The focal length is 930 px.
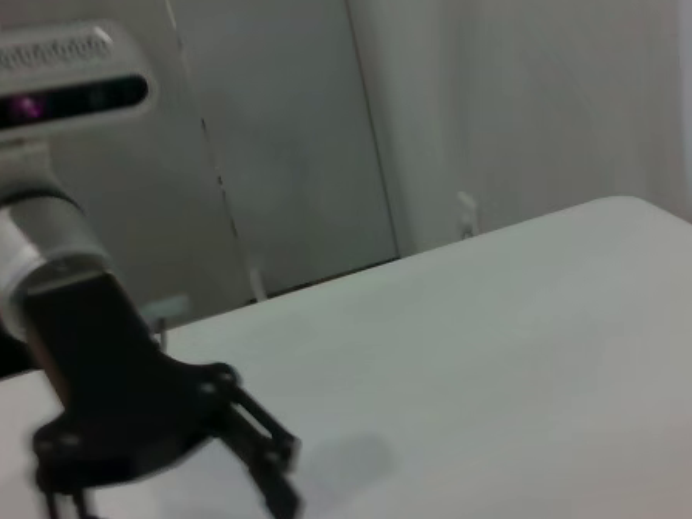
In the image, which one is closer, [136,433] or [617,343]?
[136,433]

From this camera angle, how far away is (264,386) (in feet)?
2.172

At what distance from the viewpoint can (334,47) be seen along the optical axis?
6.307ft

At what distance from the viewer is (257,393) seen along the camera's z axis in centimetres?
65.5

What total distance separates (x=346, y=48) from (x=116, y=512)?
148.9 centimetres

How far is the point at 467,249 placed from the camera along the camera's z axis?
0.807 metres

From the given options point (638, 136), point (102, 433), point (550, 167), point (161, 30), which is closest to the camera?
point (102, 433)

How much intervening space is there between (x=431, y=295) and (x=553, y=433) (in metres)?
0.205

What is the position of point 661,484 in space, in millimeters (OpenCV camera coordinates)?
(169, 121, 504)

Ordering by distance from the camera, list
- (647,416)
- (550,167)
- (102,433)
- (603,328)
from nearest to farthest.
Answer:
(102,433)
(647,416)
(603,328)
(550,167)

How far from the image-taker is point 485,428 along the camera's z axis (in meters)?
0.573

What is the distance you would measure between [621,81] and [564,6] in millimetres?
139

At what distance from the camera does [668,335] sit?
63.2cm

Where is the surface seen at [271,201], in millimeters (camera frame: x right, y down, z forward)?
(-161, -124, 2006)

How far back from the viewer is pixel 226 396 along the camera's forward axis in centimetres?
39.7

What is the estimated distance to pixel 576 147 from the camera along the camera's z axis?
1.100 m

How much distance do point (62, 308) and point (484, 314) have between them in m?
0.371

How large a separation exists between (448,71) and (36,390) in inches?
36.86

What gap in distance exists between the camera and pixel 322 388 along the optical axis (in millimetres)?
647

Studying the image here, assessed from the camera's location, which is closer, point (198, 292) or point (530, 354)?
point (530, 354)

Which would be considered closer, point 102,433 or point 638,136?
point 102,433

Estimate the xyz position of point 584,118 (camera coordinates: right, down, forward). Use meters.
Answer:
(0.268, -0.159, 1.067)

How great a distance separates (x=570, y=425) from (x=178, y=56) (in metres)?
1.468
